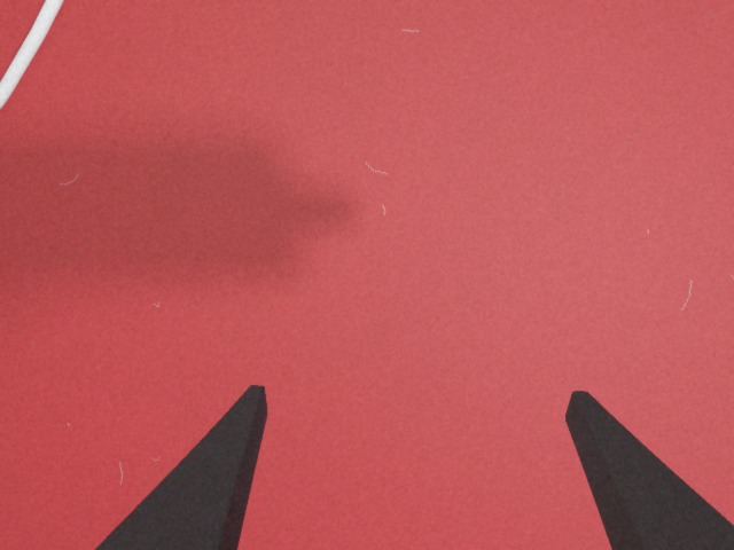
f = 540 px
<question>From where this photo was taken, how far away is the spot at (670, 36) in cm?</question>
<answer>19.8</answer>
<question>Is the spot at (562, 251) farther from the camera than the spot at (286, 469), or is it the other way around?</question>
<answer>spot at (286, 469)</answer>
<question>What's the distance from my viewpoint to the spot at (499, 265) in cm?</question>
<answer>22.7</answer>
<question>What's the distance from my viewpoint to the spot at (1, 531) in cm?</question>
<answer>27.7</answer>
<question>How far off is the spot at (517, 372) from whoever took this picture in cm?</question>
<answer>24.2</answer>
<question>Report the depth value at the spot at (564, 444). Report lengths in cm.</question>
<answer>25.4</answer>
